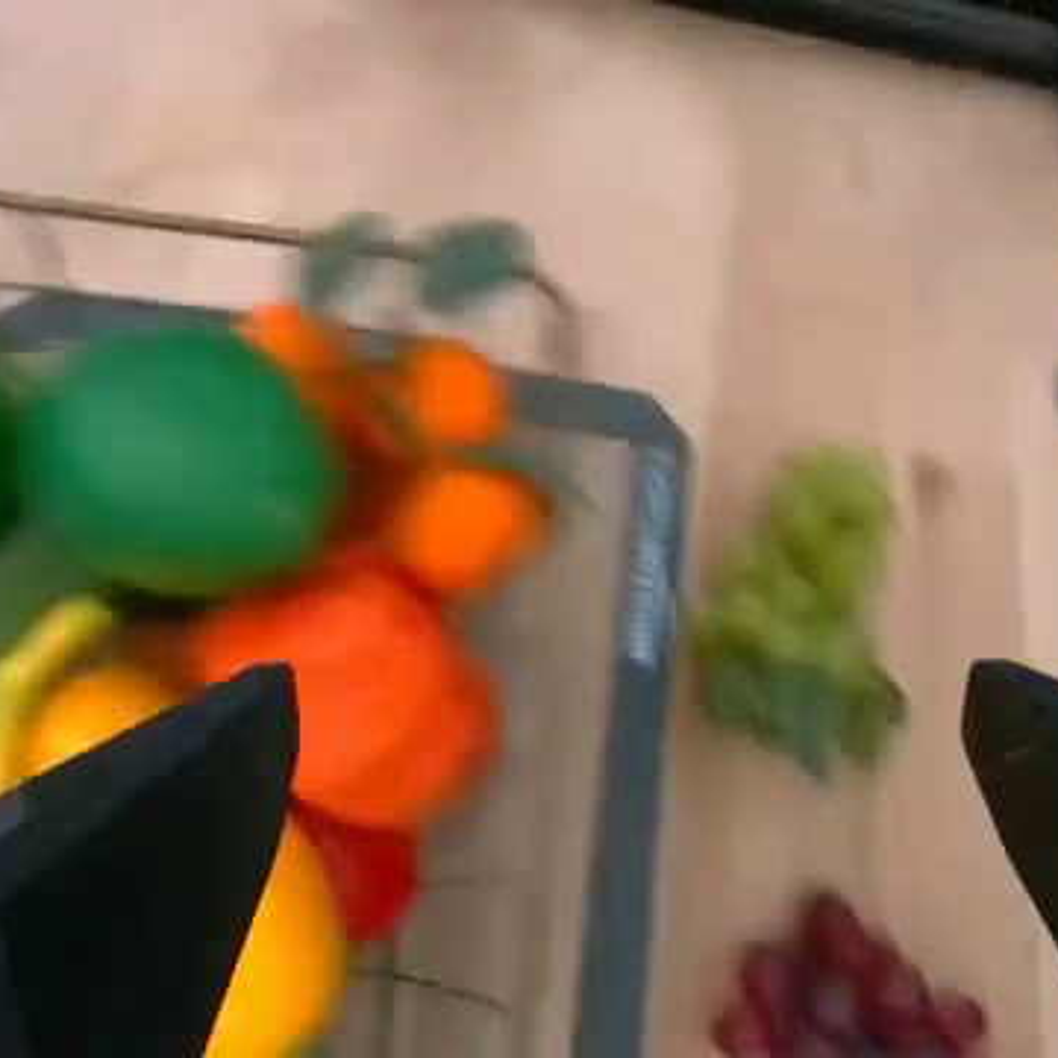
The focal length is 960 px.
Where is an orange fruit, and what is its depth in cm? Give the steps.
Position in the image: (113, 695)
Edges: (21, 744), (151, 676)
Size in pixels = √((151 − 21)² + (744 − 676)²) = 147 px
True size ≈ 3.4 cm
Depth = focal length × true size / size in pixels = 960 × 3.4 / 147 = 22.2 cm
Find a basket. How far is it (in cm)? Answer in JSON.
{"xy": [506, 974], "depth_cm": 31.9}
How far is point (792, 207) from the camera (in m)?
0.47
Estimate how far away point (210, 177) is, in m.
0.43
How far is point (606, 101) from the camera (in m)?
0.48
